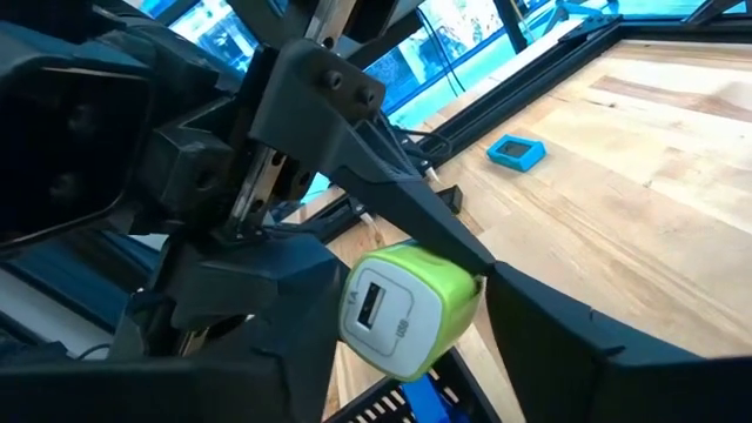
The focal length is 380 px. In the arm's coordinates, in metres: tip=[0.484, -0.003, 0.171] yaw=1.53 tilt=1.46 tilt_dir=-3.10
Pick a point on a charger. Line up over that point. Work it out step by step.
Charger: at (411, 297)
Spot straight below the gripper: (420, 276)
Gap right in the image ≈ 0.002 m
Gap up in the image ≈ -0.020 m
Image right, in the arm's axes = (cos(yaw), sin(yaw)) = (cos(1.53), sin(1.53)) = (0.041, 0.999)
Image up, in the arm's axes = (-sin(yaw), cos(yaw)) = (-0.999, 0.041)
Move = gap right · image right + gap up · image up = 0.002 · (0.041, 0.999) + (-0.020) · (-0.999, 0.041) = (0.020, 0.001) m
Goal = tip + move = (0.484, -0.003) + (0.020, 0.001) = (0.504, -0.002) m
Distance to move = √(0.020² + 0.001²) = 0.02002 m
Already lined up (within 0.02 m)? 0.02002 ≥ 0.02, so no
